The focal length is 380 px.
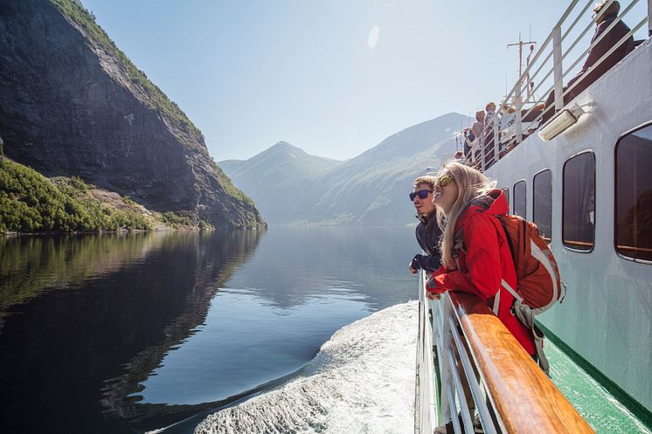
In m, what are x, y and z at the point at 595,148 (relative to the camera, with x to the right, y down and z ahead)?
(3.19, -0.82, 4.49)

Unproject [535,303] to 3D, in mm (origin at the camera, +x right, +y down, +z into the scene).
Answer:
(1282, 530, 2324)

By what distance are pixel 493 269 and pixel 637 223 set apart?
263 centimetres

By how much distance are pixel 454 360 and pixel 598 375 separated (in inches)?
137

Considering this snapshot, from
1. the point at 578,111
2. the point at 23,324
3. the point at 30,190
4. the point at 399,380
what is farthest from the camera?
the point at 30,190

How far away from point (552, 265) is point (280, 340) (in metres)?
13.2

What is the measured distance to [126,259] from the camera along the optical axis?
118ft

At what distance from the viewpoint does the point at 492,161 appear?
11.2m

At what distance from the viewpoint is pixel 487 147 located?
11.9 meters

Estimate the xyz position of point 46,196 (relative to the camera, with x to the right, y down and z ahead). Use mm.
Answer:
(-53718, -3867, 73000)

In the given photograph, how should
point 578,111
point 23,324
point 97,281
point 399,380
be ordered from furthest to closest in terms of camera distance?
1. point 97,281
2. point 23,324
3. point 399,380
4. point 578,111

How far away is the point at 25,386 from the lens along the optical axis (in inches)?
370

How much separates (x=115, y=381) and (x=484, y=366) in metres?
11.4

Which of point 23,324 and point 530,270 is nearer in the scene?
point 530,270

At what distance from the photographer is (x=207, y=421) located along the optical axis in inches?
298

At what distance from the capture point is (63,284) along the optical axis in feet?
72.9

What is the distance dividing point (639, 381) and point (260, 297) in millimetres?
21077

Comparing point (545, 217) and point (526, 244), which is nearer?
point (526, 244)

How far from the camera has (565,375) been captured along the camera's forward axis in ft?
14.7

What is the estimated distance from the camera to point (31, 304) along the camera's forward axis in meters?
17.2

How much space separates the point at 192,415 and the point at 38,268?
2576 cm

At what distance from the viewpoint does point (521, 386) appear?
1.07 metres

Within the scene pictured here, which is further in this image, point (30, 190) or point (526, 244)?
point (30, 190)
